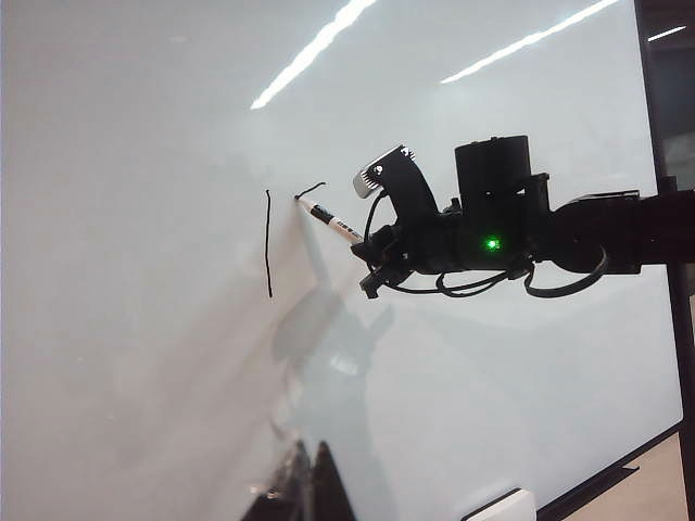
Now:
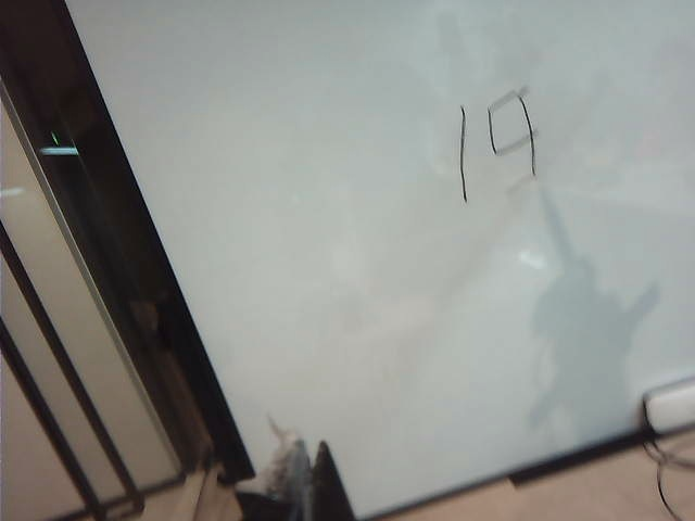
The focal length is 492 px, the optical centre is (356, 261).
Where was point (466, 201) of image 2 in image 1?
[271, 300]
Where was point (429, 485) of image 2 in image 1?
out of view
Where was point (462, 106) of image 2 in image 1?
[267, 190]
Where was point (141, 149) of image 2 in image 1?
out of view
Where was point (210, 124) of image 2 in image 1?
out of view
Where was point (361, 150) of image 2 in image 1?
[138, 228]
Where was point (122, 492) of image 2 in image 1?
out of view
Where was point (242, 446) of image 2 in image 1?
out of view
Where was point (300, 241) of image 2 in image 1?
[36, 346]
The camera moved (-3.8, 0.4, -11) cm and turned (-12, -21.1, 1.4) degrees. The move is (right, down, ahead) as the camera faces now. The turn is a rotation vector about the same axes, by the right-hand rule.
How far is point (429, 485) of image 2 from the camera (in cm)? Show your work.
In image 1: out of view, so can't triangulate
Estimated depth ~ 79.6 cm
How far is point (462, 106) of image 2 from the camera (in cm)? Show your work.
In image 1: (267, 190)
Lens distortion: small
With the camera's turn undone = (267, 190) rotated by (12, 21.1, -1.4) degrees = (448, 79)
Disparity in y = 79 - 106 = -27 px
Pixels from centre = 79 - 261 = -182 px
Depth = (focal length * move down - pixels from centre * move ahead) / disparity = (492 * 0.4 - (-182) * (-11)) / (-27) = (196.8 - 2002) / (-27) = -1805.2 / (-27) = 66.9 cm
